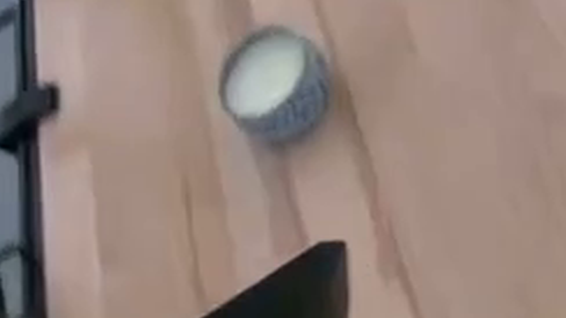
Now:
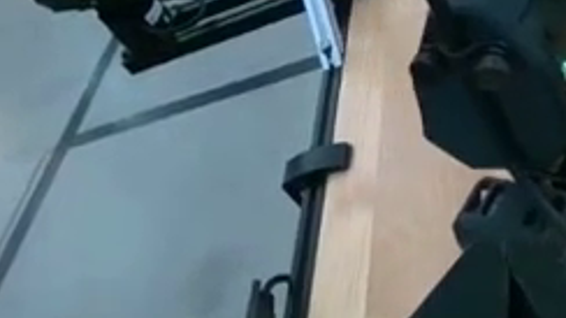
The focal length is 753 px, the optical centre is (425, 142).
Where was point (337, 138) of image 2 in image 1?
[40, 78]
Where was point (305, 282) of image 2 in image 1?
[35, 244]
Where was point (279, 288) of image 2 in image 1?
[8, 264]
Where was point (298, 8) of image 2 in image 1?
out of view
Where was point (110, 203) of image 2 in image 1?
out of view
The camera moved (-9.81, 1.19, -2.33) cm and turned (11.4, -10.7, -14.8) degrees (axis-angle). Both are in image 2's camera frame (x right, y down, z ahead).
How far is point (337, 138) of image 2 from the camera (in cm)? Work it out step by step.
Match in image 1: (40, 78)
Lens distortion: small
With the camera's turn undone = (40, 78) rotated by (-11.4, 10.7, 14.8) degrees = (213, 155)
Shift in x = 213 - 337 = -124 px
Pixels from centre = 213 - 425 = -212 px
Depth = (focal length × move right - pixels from centre × move ahead) / shift = (753 × (-9.81) - (-212) × (-2.33)) / (-124) = (-7386.93 - 493.96) / (-124) = -7880.89 / (-124) = 63.6 cm
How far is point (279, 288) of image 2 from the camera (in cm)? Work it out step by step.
Match in image 1: (8, 264)
Lens distortion: small
With the camera's turn undone = (8, 264) rotated by (-11.4, 10.7, 14.8) degrees = (129, 316)
Shift in x = 129 - 279 = -150 px
Pixels from centre = 129 - 425 = -296 px
Depth = (focal length × move right - pixels from centre × move ahead) / shift = (753 × (-9.81) - (-296) × (-2.33)) / (-150) = (-7386.93 - 689.68) / (-150) = -8076.61 / (-150) = 53.8 cm
